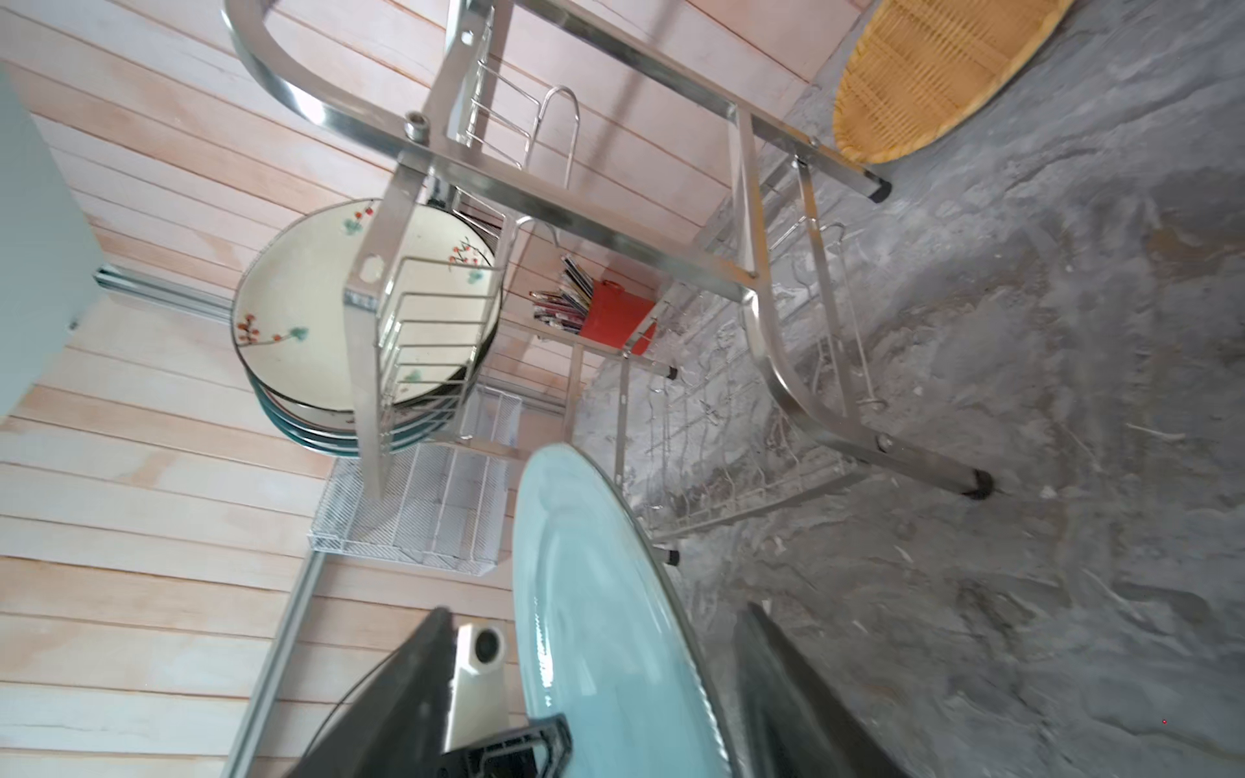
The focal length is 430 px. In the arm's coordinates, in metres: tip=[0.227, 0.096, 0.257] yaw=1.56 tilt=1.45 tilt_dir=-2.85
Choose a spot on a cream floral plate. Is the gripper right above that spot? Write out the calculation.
Cream floral plate: pixel (287, 301)
Where the gripper would land: (1191, 716)
Error right in the picture ~ -0.186 m
Error up in the picture ~ 0.255 m
Picture right, in the arm's axes = (cos(yaw), sin(yaw)) = (cos(1.56), sin(1.56)) = (0.011, 1.000)
Picture up, in the arm's axes = (-sin(yaw), cos(yaw)) = (-1.000, 0.011)
Move = error right * picture right + error up * picture up = -0.186 * (0.011, 1.000) + 0.255 * (-1.000, 0.011) = (-0.257, -0.183) m
New position = tip + move = (0.227, 0.096) + (-0.257, -0.183) = (-0.030, -0.087) m
Distance to move = sqrt((-0.257)**2 + (-0.183)**2) = 0.315 m
Lined up (within 0.02 m)? 0.315 >= 0.02, so no
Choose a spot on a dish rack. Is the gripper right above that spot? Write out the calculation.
Dish rack: pixel (434, 139)
Where the gripper would land: (1191, 716)
Error right in the picture ~ 0.012 m, after correcting for the viewing angle (in raw pixels, the point is left of the landing spot)
Error up in the picture ~ 0.164 m
Picture right, in the arm's axes = (cos(yaw), sin(yaw)) = (cos(1.56), sin(1.56)) = (0.011, 1.000)
Picture up, in the arm's axes = (-sin(yaw), cos(yaw)) = (-1.000, 0.011)
Move = error right * picture right + error up * picture up = 0.012 * (0.011, 1.000) + 0.164 * (-1.000, 0.011) = (-0.164, 0.014) m
New position = tip + move = (0.227, 0.096) + (-0.164, 0.014) = (0.063, 0.110) m
Distance to move = sqrt((-0.164)**2 + 0.014**2) = 0.165 m
Lined up (within 0.02 m)? 0.165 >= 0.02, so no
